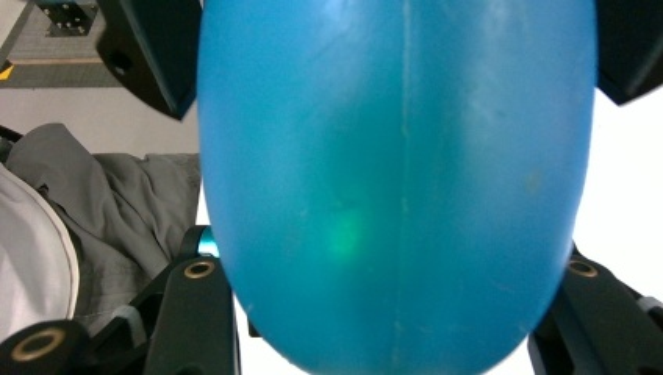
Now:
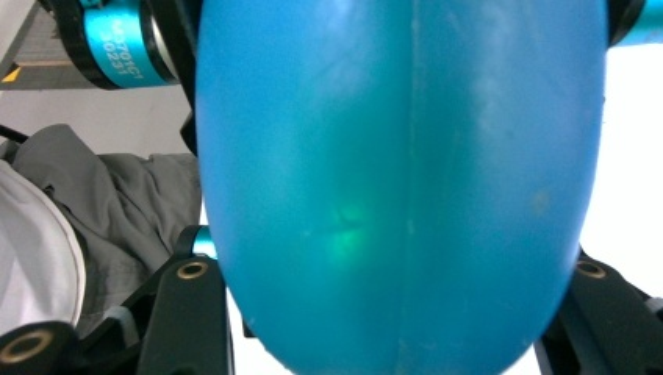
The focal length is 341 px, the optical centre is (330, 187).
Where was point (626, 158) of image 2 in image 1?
[621, 162]
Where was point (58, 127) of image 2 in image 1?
[52, 125]
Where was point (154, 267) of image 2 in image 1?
[150, 268]
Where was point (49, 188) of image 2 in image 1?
[43, 187]
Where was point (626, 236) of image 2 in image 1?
[621, 239]
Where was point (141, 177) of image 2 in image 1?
[137, 177]
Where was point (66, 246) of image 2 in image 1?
[60, 246]
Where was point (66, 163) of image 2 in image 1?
[61, 162]
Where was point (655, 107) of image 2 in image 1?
[651, 111]
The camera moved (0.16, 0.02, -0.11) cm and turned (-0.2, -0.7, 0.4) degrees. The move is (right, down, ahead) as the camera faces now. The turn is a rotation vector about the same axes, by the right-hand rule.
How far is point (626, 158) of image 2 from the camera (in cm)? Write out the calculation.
In image 1: (621, 162)
Lens distortion: small
Corrected for the turn = (621, 162) rotated by (0.2, 0.7, -0.4) degrees = (628, 158)
Disparity in x = 628 - 626 = 2 px, too small to triangulate
Depth ≈ 32.9 cm
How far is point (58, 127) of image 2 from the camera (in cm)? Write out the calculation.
In image 1: (52, 125)
Lens distortion: small
Corrected for the turn = (52, 125) rotated by (0.2, 0.7, -0.4) degrees = (58, 126)
Disparity in y = 126 - 127 = -1 px, too small to triangulate
Depth ≈ 35.2 cm
